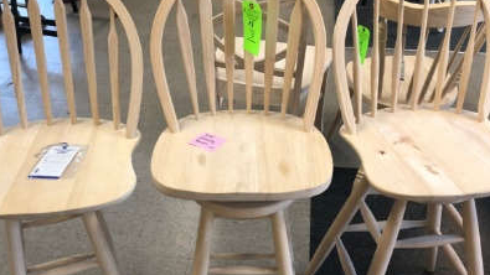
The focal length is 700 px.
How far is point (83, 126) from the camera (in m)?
1.680
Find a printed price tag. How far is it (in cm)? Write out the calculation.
Location: (252, 26)
Edge pixels: (251, 1), (254, 55)
Apparent size = sqrt((254 - 251)**2 + (55 - 1)**2) = 54 px
True size ~ 12.0 cm
Distance from the camera = focal length * true size / apparent size = 700 * 12.0 / 54 = 155.6 cm
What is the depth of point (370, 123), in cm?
168.2
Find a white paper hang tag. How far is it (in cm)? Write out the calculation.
Location: (53, 161)
Edge pixels: (29, 177), (80, 146)
Apparent size = sqrt((80 - 29)**2 + (177 - 146)**2) = 60 px
True size ~ 12.9 cm
Distance from the camera = focal length * true size / apparent size = 700 * 12.9 / 60 = 150.5 cm
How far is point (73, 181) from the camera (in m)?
1.474
